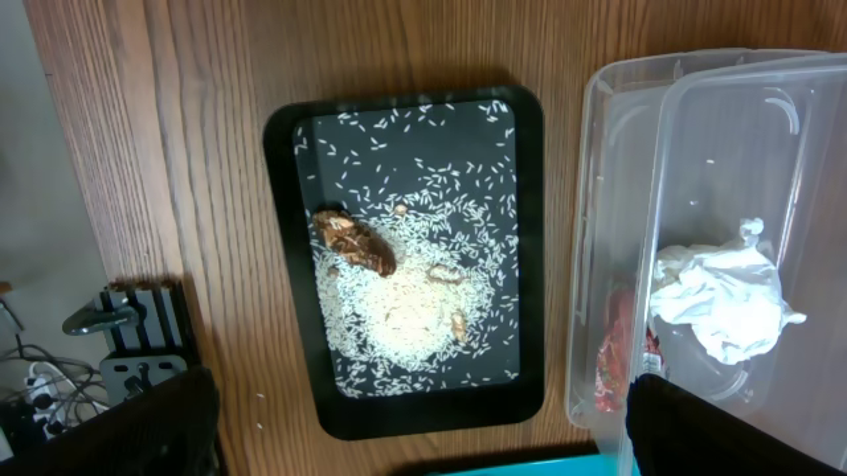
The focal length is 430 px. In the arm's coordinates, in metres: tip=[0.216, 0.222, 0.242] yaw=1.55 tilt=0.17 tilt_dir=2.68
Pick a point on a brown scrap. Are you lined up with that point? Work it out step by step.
Brown scrap: pixel (354, 242)
Spot straight below the gripper: (400, 187)
Offset right in the image ≈ -0.036 m
Offset up in the image ≈ -0.040 m
Image right, in the arm's axes = (cos(yaw), sin(yaw)) = (cos(1.55), sin(1.55)) = (0.021, 1.000)
Image up, in the arm's axes = (-sin(yaw), cos(yaw)) = (-1.000, 0.021)
Move = offset right × image right + offset up × image up = -0.036 × (0.021, 1.000) + (-0.040) × (-1.000, 0.021) = (0.039, -0.037) m
Target = tip + move = (0.216, 0.222) + (0.039, -0.037) = (0.255, 0.185) m
Distance to move = √(0.039² + (-0.037)²) = 0.054 m
Lined up (within 0.02 m)? 0.054 ≥ 0.02, so no
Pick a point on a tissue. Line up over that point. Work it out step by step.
Tissue: pixel (716, 283)
Spot straight below the gripper: (400, 187)
Offset right in the image ≈ 0.227 m
Offset up in the image ≈ -0.060 m
Image right, in the arm's axes = (cos(yaw), sin(yaw)) = (cos(1.55), sin(1.55)) = (0.021, 1.000)
Image up, in the arm's axes = (-sin(yaw), cos(yaw)) = (-1.000, 0.021)
Move = offset right × image right + offset up × image up = 0.227 × (0.021, 1.000) + (-0.060) × (-1.000, 0.021) = (0.065, 0.226) m
Target = tip + move = (0.216, 0.222) + (0.065, 0.226) = (0.281, 0.448) m
Distance to move = √(0.065² + 0.226²) = 0.235 m
Lined up before the move (within 0.02 m)? 0.235 ≥ 0.02, so no
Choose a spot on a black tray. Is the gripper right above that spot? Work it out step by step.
Black tray: pixel (451, 409)
Spot straight below the gripper: (400, 187)
Offset right in the image ≈ 0.045 m
Offset up in the image ≈ -0.203 m
Image right, in the arm's axes = (cos(yaw), sin(yaw)) = (cos(1.55), sin(1.55)) = (0.021, 1.000)
Image up, in the arm's axes = (-sin(yaw), cos(yaw)) = (-1.000, 0.021)
Move = offset right × image right + offset up × image up = 0.045 × (0.021, 1.000) + (-0.203) × (-1.000, 0.021) = (0.204, 0.041) m
Target = tip + move = (0.216, 0.222) + (0.204, 0.041) = (0.420, 0.263) m
Distance to move = √(0.204² + 0.041²) = 0.208 m
Lined up (within 0.02 m)? 0.208 ≥ 0.02, so no
